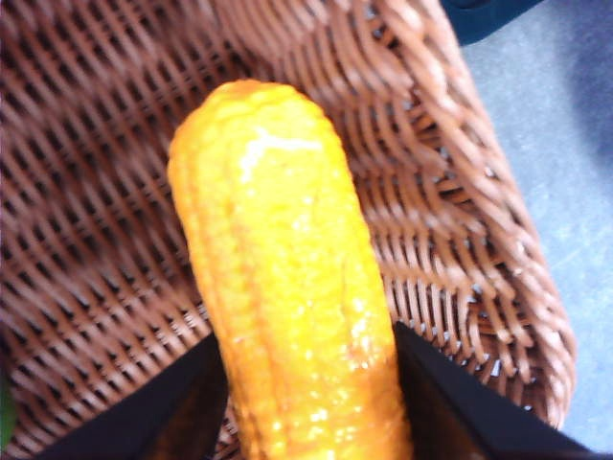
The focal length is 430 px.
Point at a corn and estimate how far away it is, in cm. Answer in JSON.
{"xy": [283, 264], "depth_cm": 9.6}
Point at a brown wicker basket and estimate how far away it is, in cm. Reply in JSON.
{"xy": [102, 307], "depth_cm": 14.2}
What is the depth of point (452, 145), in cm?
10.4
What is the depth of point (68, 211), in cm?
13.3
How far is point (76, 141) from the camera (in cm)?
13.0
